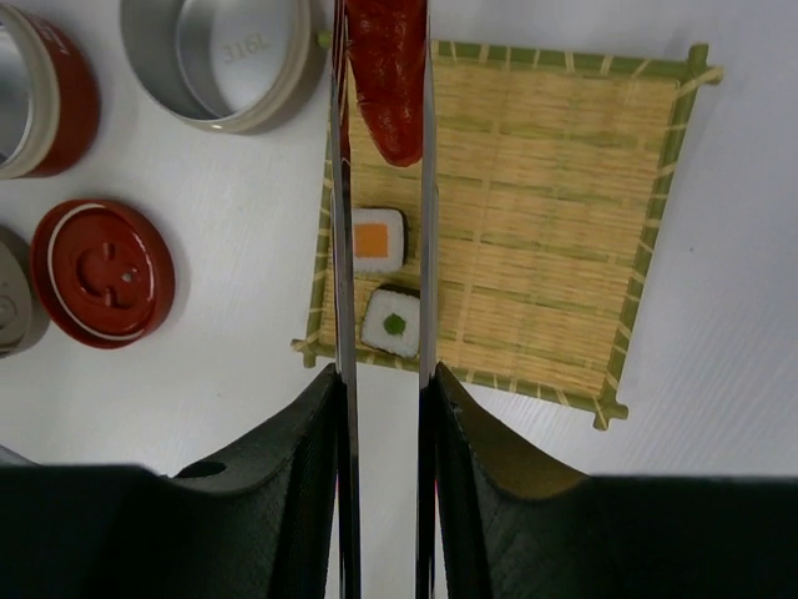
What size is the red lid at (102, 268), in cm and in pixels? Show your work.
Actual span ~ 11.9 cm
Opposite edges: (102, 200), (102, 347)
Span in the image = 347 - 200 = 147 px
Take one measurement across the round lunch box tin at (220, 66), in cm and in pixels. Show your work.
Actual span ~ 11.0 cm
Opposite edges: (131, 66), (308, 66)
Span in the image = 308 - 131 = 177 px
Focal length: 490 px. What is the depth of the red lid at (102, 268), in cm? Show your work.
Depth = focal length * actual span / span in the image = 490 * 11.9 / 147 = 39.7 cm
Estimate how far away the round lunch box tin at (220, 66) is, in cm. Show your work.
Depth = focal length * actual span / span in the image = 490 * 11.0 / 177 = 30.5 cm
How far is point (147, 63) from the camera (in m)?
0.303
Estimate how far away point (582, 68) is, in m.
0.278
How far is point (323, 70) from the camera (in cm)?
31.4
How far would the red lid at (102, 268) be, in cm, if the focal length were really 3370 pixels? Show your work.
Depth = focal length * actual span / span in the image = 3370 * 11.9 / 147 = 272.8 cm
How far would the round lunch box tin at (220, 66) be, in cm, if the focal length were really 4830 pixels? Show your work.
Depth = focal length * actual span / span in the image = 4830 * 11.0 / 177 = 300.2 cm
